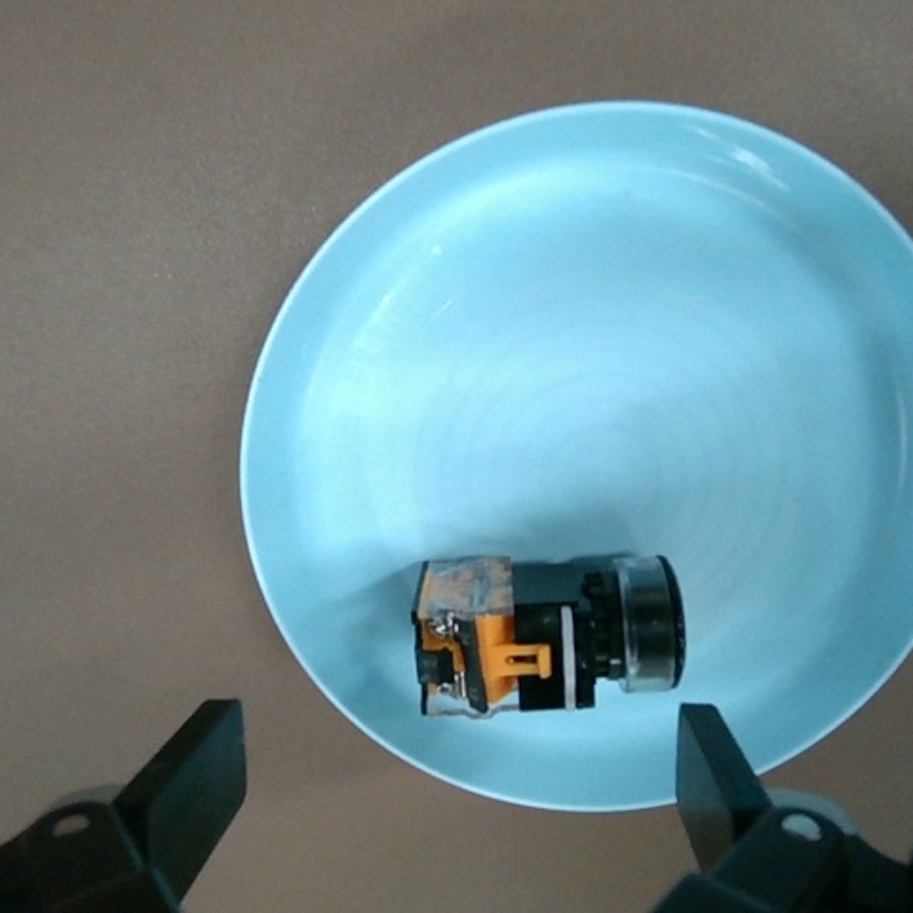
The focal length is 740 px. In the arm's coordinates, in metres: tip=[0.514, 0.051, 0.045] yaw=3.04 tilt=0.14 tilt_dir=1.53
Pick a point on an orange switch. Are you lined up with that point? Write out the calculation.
Orange switch: at (548, 636)
Spot straight below the gripper: (463, 700)
Gap right in the picture ≈ 0.021 m
Gap up in the picture ≈ 0.016 m
Picture right, in the arm's axes = (cos(yaw), sin(yaw)) = (cos(3.04), sin(3.04)) = (-0.995, 0.101)
Picture up, in the arm's axes = (-sin(yaw), cos(yaw)) = (-0.101, -0.995)
Move = gap right · picture right + gap up · picture up = 0.021 · (-0.995, 0.101) + 0.016 · (-0.101, -0.995) = (-0.023, -0.014) m
Target = tip + move = (0.514, 0.051) + (-0.023, -0.014) = (0.491, 0.037) m
Distance to move = √((-0.023)² + (-0.014)²) = 0.027 m
Lined up (within 0.02 m)? 0.027 ≥ 0.02, so no
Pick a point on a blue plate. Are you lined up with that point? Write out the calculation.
Blue plate: at (691, 286)
Spot straight below the gripper: (463, 700)
Gap right in the picture ≈ 0.061 m
Gap up in the picture ≈ 0.098 m
Picture right, in the arm's axes = (cos(yaw), sin(yaw)) = (cos(3.04), sin(3.04)) = (-0.995, 0.101)
Picture up, in the arm's axes = (-sin(yaw), cos(yaw)) = (-0.101, -0.995)
Move = gap right · picture right + gap up · picture up = 0.061 · (-0.995, 0.101) + 0.098 · (-0.101, -0.995) = (-0.071, -0.091) m
Target = tip + move = (0.514, 0.051) + (-0.071, -0.091) = (0.443, -0.040) m
Distance to move = √((-0.071)² + (-0.091)²) = 0.115 m
Lined up (within 0.02 m)? 0.115 ≥ 0.02, so no
